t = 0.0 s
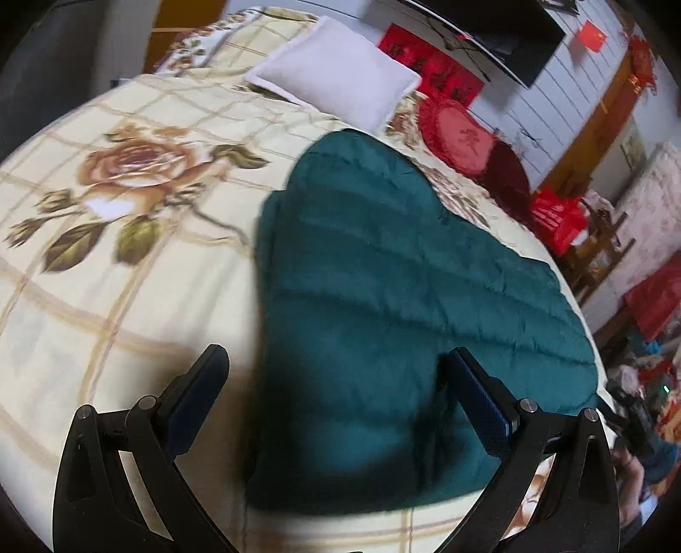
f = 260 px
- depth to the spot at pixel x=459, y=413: 9.9 centimetres
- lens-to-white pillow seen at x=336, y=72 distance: 52.4 centimetres
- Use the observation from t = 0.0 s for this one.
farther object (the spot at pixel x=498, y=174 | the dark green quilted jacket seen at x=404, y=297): the spot at pixel x=498, y=174
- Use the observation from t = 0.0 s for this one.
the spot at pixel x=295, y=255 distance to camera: 12.9 centimetres
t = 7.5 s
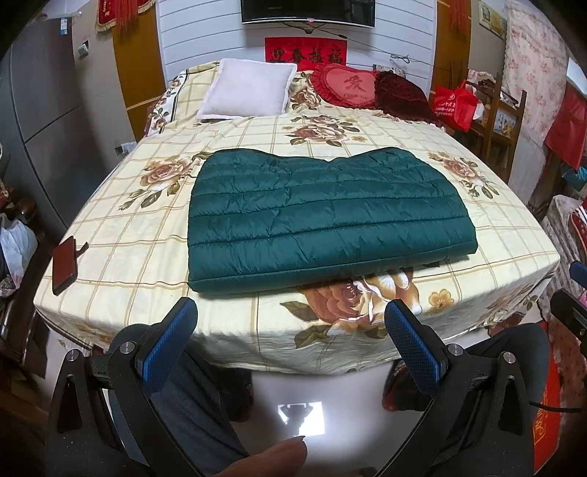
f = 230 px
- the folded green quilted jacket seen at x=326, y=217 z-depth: 27.4 centimetres
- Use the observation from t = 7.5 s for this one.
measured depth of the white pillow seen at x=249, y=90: 83.6 centimetres
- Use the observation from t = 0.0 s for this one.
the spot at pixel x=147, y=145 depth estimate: 22.9 centimetres
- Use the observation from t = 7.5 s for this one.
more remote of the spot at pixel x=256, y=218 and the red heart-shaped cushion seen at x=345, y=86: the red heart-shaped cushion seen at x=345, y=86
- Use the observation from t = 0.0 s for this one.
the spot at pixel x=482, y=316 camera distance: 13.8 centimetres
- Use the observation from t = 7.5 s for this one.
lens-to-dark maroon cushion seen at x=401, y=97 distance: 108.0 centimetres
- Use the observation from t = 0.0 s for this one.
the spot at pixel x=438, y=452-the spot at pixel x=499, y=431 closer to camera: the spot at pixel x=499, y=431
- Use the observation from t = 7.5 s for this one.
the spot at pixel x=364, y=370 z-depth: 58.7 centimetres
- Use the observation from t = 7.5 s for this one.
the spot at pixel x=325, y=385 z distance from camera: 56.6 centimetres
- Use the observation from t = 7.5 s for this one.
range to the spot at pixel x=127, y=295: 29.1 centimetres
